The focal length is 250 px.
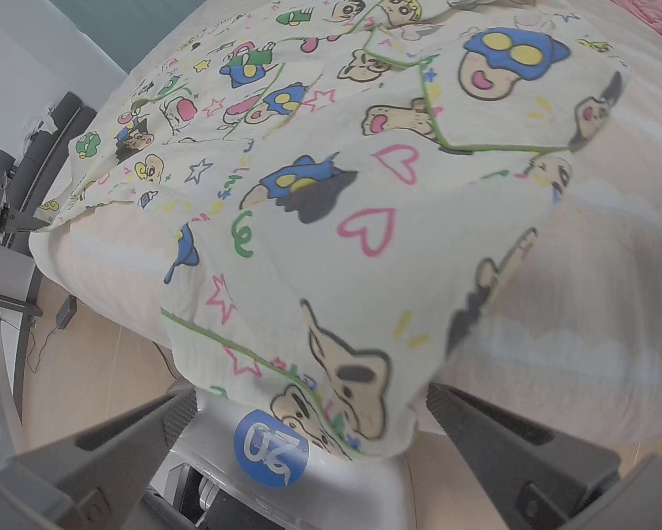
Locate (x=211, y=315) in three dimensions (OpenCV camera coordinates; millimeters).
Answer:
(-64, 27, 121)

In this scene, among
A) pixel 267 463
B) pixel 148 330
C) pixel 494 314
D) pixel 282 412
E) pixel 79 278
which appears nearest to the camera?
pixel 494 314

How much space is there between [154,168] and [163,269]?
10.8cm

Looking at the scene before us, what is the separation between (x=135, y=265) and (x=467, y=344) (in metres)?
0.20

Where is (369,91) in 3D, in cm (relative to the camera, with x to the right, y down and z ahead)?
(2.4, -10.0, 12.5)

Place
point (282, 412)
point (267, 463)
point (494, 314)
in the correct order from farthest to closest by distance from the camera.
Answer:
point (267, 463)
point (282, 412)
point (494, 314)

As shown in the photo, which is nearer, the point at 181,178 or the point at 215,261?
the point at 215,261

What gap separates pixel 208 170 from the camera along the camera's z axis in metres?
0.15

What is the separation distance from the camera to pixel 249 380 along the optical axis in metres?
0.12

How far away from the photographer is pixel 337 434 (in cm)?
9.1

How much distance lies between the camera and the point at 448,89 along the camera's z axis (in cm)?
10.3

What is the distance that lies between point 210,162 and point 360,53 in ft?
0.44

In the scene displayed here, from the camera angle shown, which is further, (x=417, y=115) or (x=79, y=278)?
(x=79, y=278)

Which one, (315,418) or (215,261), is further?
(215,261)

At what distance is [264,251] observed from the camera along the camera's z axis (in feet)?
0.39

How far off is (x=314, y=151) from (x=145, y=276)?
139 mm

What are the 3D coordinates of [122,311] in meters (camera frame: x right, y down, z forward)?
(-0.175, 0.039, 0.162)

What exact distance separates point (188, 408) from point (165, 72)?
453 mm

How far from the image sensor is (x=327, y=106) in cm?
13.4

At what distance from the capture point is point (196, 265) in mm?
127

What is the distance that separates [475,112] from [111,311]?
31.4 cm

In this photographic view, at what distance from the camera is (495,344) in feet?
0.27

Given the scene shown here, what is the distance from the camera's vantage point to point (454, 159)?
0.10 metres
